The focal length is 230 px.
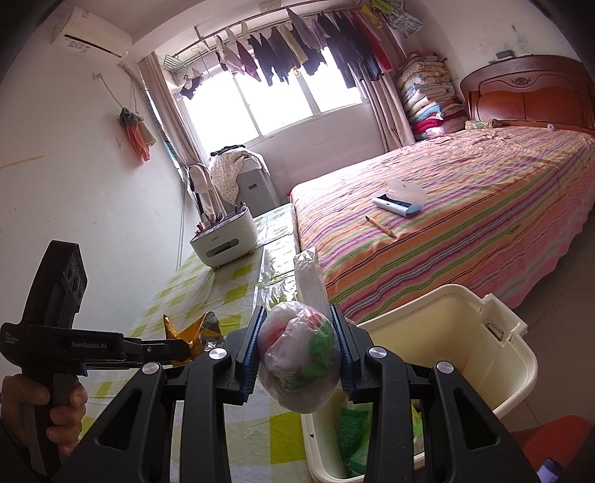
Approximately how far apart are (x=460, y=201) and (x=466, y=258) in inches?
4.92

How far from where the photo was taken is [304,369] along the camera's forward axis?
7.9 cm

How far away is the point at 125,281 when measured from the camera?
80.8cm

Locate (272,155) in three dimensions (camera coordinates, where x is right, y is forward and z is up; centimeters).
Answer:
(-30.7, 265.8, 121.9)

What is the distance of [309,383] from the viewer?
7.9 cm

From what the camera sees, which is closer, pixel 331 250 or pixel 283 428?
pixel 283 428

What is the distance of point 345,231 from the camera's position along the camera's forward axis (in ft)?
1.726

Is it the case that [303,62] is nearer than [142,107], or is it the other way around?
[142,107]

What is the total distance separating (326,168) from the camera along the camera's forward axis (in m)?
2.748

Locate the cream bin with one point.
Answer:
(483, 357)

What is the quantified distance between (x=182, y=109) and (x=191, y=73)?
0.591m

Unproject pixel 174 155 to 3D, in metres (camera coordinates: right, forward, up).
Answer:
(-1.034, 1.595, 0.823)

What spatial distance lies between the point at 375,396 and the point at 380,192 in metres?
0.678

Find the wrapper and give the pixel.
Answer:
(200, 331)

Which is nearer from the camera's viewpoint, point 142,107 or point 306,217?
point 306,217

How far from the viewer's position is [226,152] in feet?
6.952

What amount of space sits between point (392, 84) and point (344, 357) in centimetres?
315.3

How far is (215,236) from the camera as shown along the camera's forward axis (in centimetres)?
63.4

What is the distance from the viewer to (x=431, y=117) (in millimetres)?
1853
